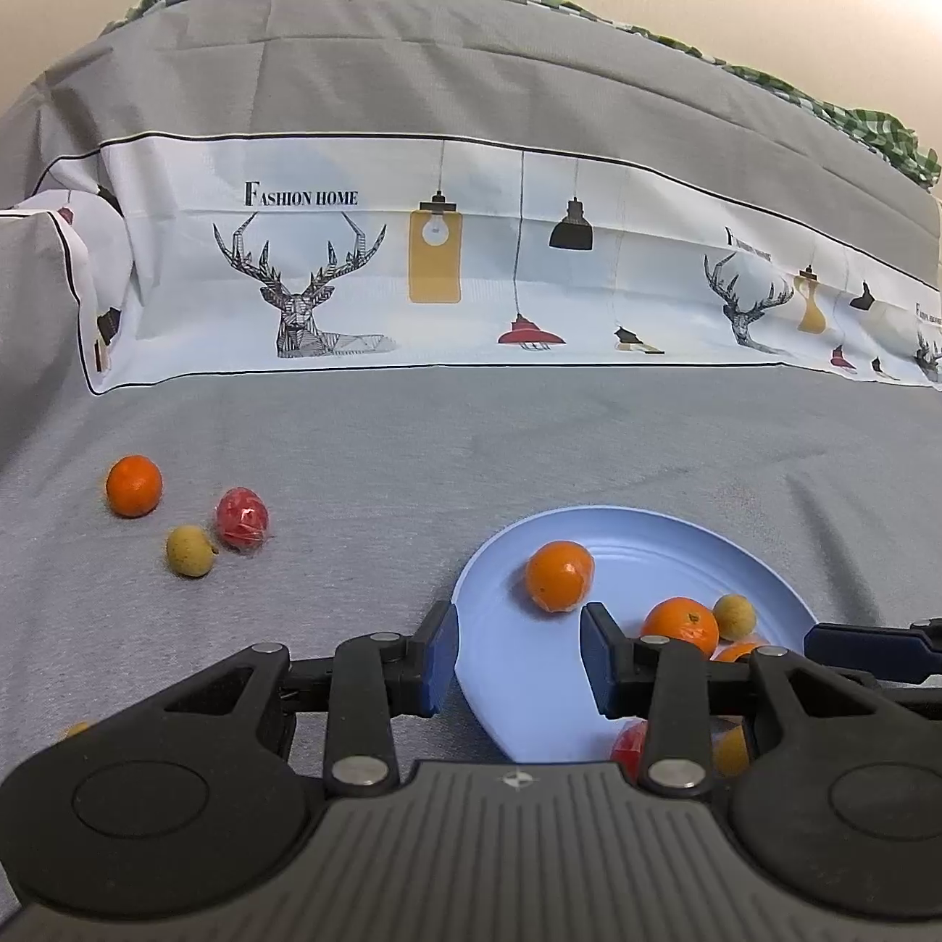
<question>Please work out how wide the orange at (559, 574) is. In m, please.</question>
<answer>0.034 m.</answer>
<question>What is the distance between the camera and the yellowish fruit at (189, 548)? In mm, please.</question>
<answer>233 mm.</answer>
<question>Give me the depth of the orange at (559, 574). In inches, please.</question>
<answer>10.2 in.</answer>
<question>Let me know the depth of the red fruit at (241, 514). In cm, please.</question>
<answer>25.8 cm.</answer>
